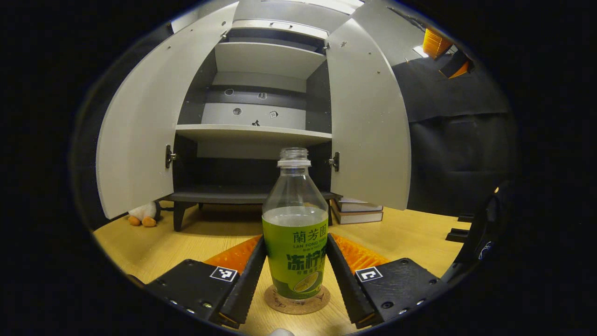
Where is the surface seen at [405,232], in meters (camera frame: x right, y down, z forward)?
(0.325, 0.214, 0.328)

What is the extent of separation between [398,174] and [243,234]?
1.321ft

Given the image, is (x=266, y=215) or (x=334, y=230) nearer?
(x=266, y=215)

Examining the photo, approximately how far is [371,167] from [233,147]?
0.491m

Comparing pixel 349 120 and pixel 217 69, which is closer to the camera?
pixel 349 120

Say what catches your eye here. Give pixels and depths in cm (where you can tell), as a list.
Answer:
- clear bottle [295,233]
- cabinet [252,135]: 39.5 cm
- round cork coaster [295,304]
- plush toy [143,213]

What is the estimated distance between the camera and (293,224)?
104mm

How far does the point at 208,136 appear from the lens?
0.381 meters

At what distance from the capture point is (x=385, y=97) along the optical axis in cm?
23.7

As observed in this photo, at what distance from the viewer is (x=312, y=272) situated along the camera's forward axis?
10.7 cm

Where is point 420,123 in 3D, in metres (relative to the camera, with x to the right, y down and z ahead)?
(0.931, -0.397, 0.793)

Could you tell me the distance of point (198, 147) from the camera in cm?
48.5

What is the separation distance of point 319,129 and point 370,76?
31.6cm

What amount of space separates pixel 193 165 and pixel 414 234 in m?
0.784

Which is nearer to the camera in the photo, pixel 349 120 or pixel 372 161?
pixel 372 161

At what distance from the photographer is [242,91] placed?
0.567 metres

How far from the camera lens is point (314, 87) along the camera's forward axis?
0.581 m

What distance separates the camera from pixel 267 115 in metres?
0.626
